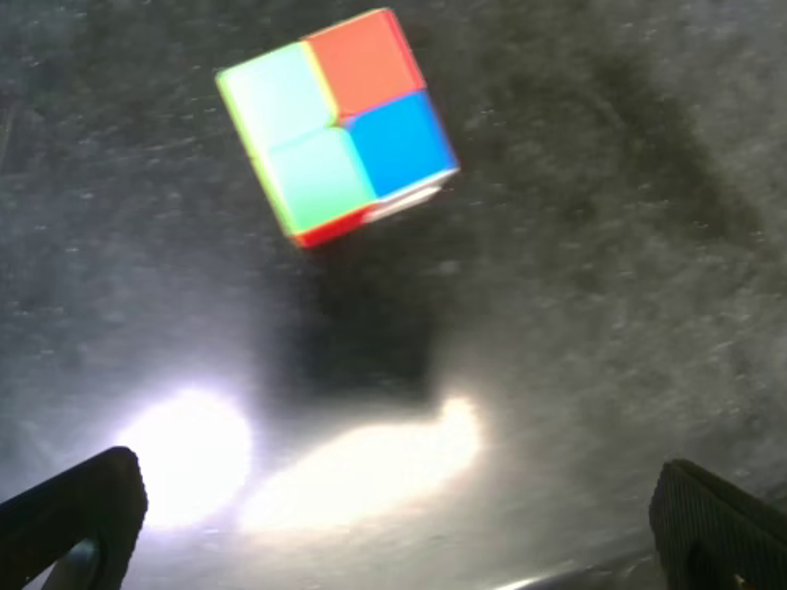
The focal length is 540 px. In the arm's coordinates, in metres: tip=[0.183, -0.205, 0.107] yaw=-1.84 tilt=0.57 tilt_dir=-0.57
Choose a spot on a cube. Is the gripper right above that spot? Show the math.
Cube: at (340, 122)
Spot straight below the gripper: (371, 365)
Gap right in the picture ≈ -0.011 m
Gap up in the picture ≈ 0.076 m
Picture right, in the arm's axes = (cos(yaw), sin(yaw)) = (cos(-1.84), sin(-1.84)) = (-0.266, -0.964)
Picture up, in the arm's axes = (-sin(yaw), cos(yaw)) = (0.964, -0.266)
Move = gap right × picture right + gap up × picture up = -0.011 × (-0.266, -0.964) + 0.076 × (0.964, -0.266) = (0.076, -0.010) m
Target = tip + move = (0.183, -0.205) + (0.076, -0.010) = (0.259, -0.215) m
Distance to move = √(0.076² + (-0.010)²) = 0.077 m
Lined up (within 0.02 m)? 0.077 ≥ 0.02, so no
